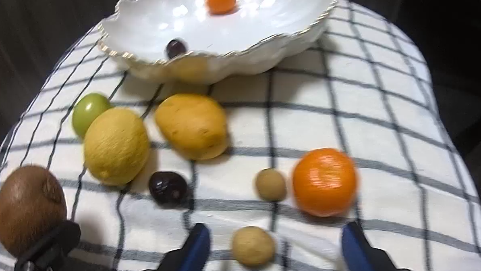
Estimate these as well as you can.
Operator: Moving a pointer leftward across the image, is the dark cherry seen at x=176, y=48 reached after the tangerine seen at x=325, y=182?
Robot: yes
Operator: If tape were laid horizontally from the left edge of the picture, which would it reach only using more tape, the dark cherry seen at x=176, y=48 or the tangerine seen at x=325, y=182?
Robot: the tangerine
